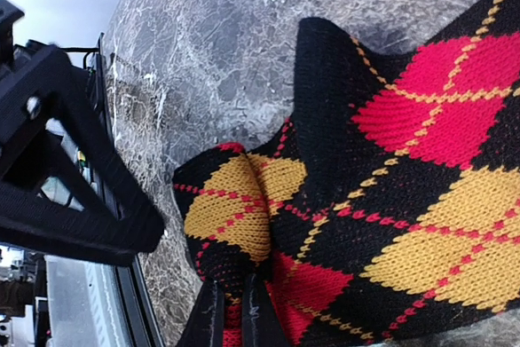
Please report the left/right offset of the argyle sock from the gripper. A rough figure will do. Maybe 3 cm to the right.
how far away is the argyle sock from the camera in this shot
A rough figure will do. Around 6 cm.
